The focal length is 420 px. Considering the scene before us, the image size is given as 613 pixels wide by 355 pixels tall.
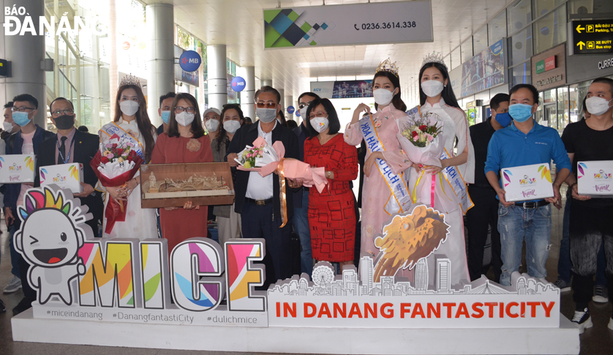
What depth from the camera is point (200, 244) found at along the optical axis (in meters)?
2.46

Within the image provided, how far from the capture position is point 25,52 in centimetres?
619

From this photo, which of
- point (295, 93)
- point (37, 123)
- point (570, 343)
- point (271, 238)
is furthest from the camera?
point (295, 93)

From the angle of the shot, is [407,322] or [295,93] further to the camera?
[295,93]

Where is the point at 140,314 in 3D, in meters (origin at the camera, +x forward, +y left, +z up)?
(2.54, 1.01, -0.83)

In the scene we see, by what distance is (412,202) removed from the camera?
2.63 m

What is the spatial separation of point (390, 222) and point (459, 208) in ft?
1.48

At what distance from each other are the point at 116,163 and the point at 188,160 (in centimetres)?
47

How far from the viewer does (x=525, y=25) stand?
10070 mm

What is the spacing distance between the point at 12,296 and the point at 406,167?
3.38 m

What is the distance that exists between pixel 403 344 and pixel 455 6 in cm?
993

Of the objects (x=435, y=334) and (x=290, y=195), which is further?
(x=290, y=195)

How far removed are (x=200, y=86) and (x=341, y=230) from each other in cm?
1327

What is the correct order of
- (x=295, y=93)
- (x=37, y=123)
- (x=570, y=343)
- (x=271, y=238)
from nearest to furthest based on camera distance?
1. (x=570, y=343)
2. (x=271, y=238)
3. (x=37, y=123)
4. (x=295, y=93)

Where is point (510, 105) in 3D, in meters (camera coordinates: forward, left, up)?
(2.72, -1.33, 0.47)

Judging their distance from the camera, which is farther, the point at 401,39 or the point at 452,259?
the point at 401,39

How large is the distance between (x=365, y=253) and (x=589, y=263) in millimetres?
1428

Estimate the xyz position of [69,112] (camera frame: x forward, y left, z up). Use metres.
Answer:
(3.21, 1.82, 0.50)

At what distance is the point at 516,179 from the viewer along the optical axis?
2.55 m

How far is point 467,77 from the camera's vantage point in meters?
14.2

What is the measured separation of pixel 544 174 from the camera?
99.4 inches

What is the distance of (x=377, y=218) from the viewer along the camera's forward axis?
2754 millimetres

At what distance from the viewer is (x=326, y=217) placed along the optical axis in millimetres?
2869
